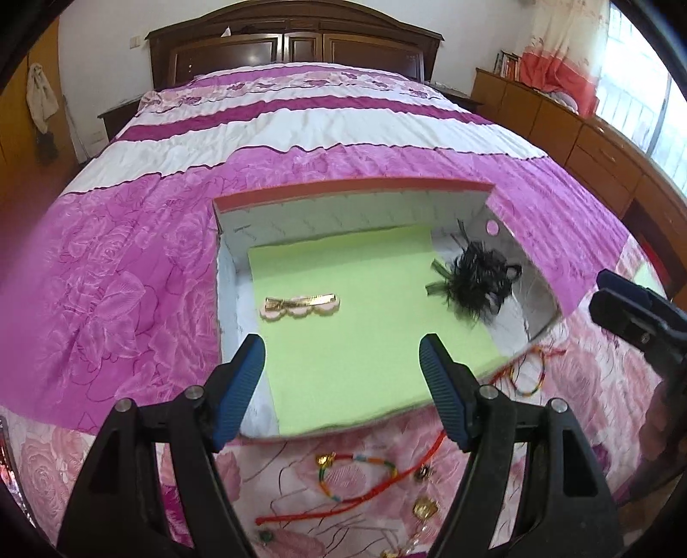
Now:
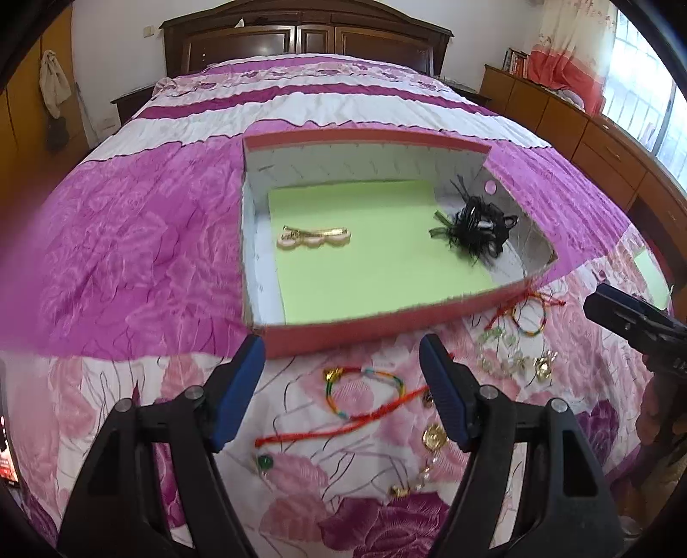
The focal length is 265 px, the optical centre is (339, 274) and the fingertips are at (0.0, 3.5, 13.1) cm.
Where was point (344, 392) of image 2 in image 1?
[336, 476]
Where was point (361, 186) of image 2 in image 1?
[351, 237]
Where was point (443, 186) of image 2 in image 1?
[441, 227]
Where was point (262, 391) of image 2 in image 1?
[257, 476]
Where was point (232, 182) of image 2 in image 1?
[211, 230]
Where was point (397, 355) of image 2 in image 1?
[389, 436]
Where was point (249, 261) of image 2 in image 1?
[230, 337]
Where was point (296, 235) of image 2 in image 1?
[280, 306]
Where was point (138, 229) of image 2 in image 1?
[115, 293]
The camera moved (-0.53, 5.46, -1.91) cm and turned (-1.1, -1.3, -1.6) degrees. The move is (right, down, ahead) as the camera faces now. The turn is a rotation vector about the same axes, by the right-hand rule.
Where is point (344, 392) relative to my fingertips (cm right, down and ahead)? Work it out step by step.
In image 1: (336, 476)
Lens distortion: too large to triangulate
Depth ≈ 15.9 cm
Right of the camera ≈ 0.3 cm
Down from the camera ≈ 7.6 cm
From the fingertips = (right, down, depth) − fingertips = (0.3, 7.6, 15.9) − (0.0, 3.5, 13.1) = (0.3, 4.1, 2.8) cm
Would the fingertips close on that exact spot? no
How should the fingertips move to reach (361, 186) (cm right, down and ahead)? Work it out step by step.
In image 1: (351, 237)
Lens distortion: too large to triangulate
Depth ≈ 26.9 cm
Right of the camera ≈ 2.4 cm
Down from the camera ≈ -9.4 cm
From the fingertips = (right, down, depth) − fingertips = (2.4, -9.4, 26.9) − (0.0, 3.5, 13.1) = (2.4, -12.9, 13.8) cm
Would the fingertips close on that exact spot? no
